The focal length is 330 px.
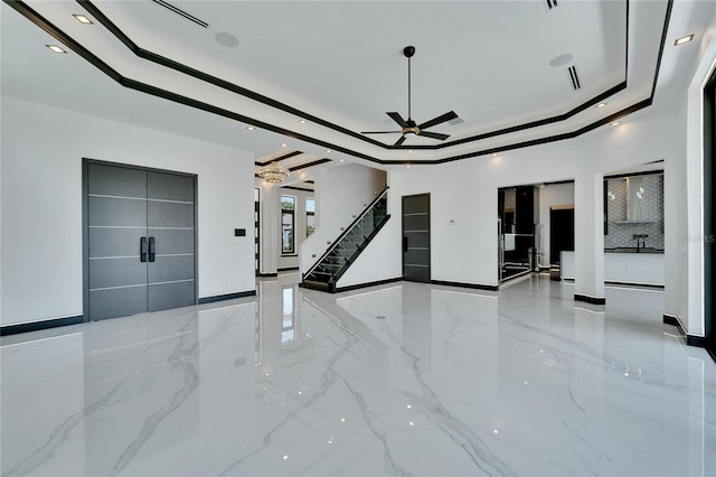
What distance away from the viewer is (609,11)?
346 centimetres

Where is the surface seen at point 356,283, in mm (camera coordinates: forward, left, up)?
(8523, 44, -1188)

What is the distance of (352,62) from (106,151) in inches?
172

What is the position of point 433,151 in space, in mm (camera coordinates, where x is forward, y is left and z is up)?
(8625, -2003, 2300)

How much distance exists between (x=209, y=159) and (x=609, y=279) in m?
10.5

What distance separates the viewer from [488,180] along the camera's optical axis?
815cm

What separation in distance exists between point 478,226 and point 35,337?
8.60 metres

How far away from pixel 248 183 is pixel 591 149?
721 centimetres

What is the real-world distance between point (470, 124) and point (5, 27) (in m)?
7.11

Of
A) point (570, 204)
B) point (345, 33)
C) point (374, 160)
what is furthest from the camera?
point (570, 204)

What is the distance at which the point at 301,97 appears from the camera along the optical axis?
18.6 ft

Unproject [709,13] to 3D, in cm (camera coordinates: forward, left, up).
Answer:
(287, -310, 198)

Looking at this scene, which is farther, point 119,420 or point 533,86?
point 533,86

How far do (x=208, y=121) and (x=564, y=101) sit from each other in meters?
6.32

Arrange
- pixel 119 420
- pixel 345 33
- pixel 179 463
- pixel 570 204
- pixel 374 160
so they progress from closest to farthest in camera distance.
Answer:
pixel 179 463 < pixel 119 420 < pixel 345 33 < pixel 374 160 < pixel 570 204

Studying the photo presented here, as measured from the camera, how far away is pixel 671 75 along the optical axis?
12.8 ft

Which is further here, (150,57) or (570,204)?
(570,204)

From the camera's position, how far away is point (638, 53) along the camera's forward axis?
12.4 feet

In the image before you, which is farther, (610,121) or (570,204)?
(570,204)

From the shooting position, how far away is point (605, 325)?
496cm

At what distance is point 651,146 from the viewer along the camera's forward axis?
5.27 metres

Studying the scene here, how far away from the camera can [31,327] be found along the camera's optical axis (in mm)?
4742

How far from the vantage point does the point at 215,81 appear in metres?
4.85
